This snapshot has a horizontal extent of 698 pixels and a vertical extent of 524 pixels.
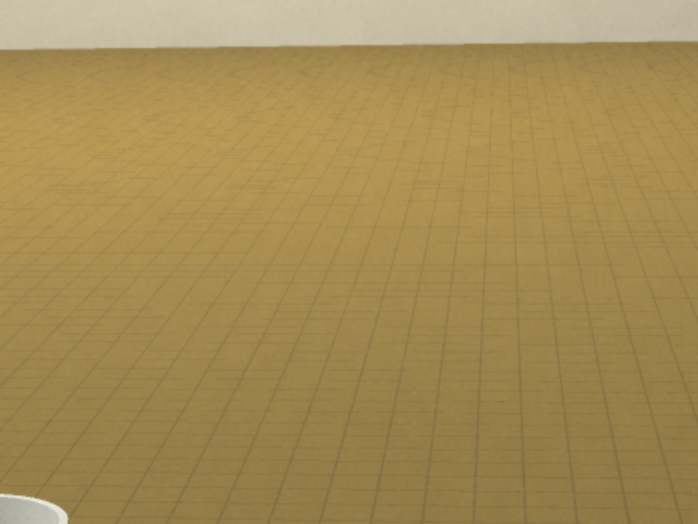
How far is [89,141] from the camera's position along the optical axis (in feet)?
7.52

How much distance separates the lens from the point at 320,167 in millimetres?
2060

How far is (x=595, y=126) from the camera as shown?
92.54 inches

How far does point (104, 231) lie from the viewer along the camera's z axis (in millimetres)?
1700

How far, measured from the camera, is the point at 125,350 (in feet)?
4.16
